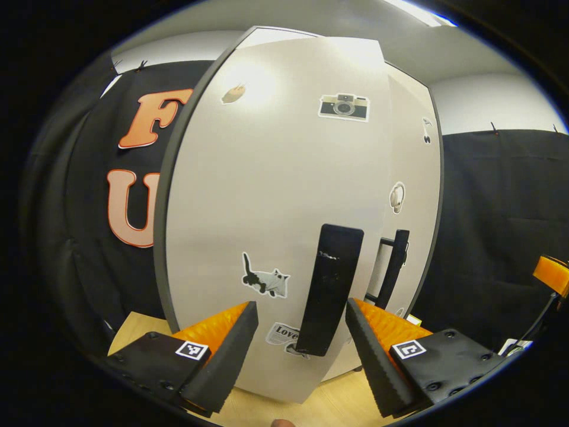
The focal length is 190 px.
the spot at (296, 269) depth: 0.161 m.
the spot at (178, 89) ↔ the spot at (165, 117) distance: 0.156 m.
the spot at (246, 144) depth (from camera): 0.165 m.
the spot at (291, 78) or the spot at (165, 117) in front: The spot at (291, 78).
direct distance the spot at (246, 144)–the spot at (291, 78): 0.101 m.
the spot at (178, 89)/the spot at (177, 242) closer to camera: The spot at (177, 242).
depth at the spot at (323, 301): 0.157 m.
